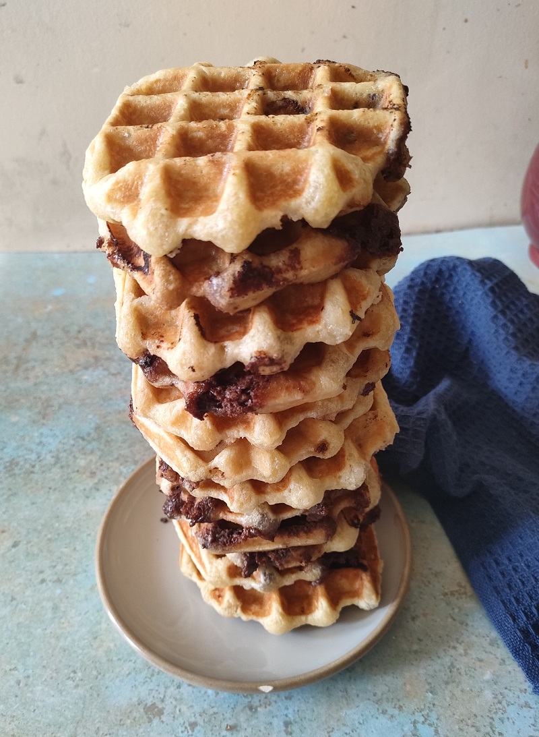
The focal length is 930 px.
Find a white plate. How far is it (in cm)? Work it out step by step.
Pixel: (208, 633)
Edge pixels: (98, 576), (381, 635)
Span in pixels = √((381 - 98)² + (635 - 576)²) = 289 px
Physical span ≈ 14.3 cm
Distance = focal length × physical span / span in pixels = 930 × 14.3 / 289 = 46.0 cm
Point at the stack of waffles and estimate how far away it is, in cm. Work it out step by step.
Pixel: (261, 319)
Edge pixels: (238, 67), (283, 628)
Span in pixels = √((283 - 238)² + (628 - 67)²) = 563 px
Physical span ≈ 22.8 cm
Distance = focal length × physical span / span in pixels = 930 × 22.8 / 563 = 37.7 cm
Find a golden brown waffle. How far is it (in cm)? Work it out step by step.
Pixel: (244, 150)
Edge pixels: (83, 183), (408, 119)
Span in pixels = √((408 - 83)² + (183 - 119)²) = 331 px
Physical span ≈ 13.0 cm
Distance = focal length × physical span / span in pixels = 930 × 13.0 / 331 = 36.5 cm
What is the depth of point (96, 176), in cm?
35.9
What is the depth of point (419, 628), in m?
0.48
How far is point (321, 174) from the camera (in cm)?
33.9
